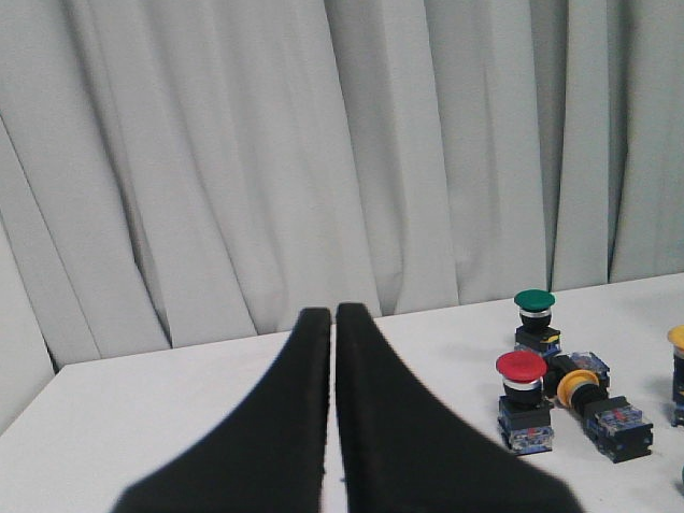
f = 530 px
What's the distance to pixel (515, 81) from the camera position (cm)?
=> approximately 58.0 cm
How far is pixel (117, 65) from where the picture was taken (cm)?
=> approximately 58.3 cm
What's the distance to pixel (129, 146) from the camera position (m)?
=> approximately 0.615 m
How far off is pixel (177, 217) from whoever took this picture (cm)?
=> approximately 64.5 cm
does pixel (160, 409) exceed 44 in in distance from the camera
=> no
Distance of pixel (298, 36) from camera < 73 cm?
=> yes
